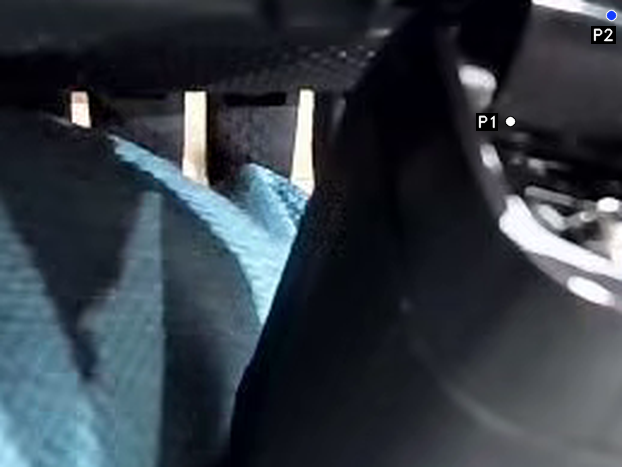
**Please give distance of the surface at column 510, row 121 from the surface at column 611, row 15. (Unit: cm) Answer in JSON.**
{"value_cm": 1.2}

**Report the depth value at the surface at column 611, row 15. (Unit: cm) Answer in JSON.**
{"value_cm": 6.2}

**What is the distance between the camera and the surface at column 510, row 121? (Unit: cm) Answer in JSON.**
{"value_cm": 6.6}

